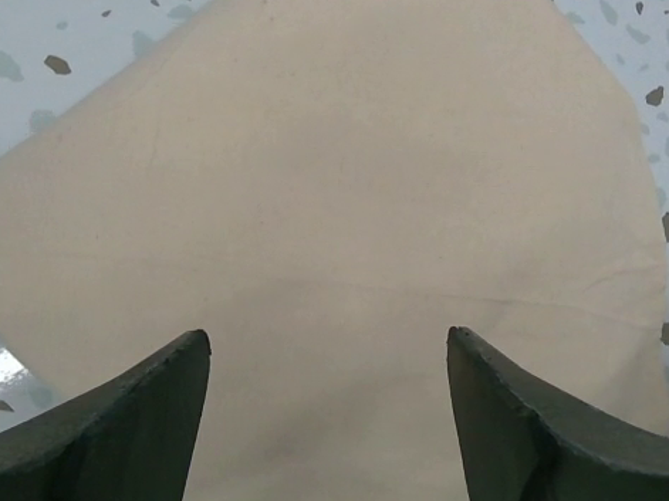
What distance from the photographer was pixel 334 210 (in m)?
0.297

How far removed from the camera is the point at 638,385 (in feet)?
1.073

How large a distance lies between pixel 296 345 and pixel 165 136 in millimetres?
126

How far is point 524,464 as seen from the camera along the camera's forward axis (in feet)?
0.276

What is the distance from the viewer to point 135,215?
10.94 inches

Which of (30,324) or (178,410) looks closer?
(178,410)

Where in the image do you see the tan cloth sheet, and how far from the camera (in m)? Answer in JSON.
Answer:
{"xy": [323, 183], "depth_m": 0.297}

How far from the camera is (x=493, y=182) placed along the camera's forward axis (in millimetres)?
318

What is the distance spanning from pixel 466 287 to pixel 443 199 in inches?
2.01

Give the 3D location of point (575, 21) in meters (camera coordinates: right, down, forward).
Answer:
(0.164, -0.156, 0.365)

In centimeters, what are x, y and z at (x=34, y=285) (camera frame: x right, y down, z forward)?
(-14.2, 1.7, 26.7)

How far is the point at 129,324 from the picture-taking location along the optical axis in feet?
0.898

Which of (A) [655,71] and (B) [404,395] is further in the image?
(A) [655,71]

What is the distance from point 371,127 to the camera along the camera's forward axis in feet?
1.003

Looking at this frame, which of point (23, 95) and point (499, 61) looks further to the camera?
point (499, 61)

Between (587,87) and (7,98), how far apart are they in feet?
1.107

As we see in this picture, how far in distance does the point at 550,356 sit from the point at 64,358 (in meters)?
0.258

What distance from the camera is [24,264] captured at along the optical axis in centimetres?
26.7
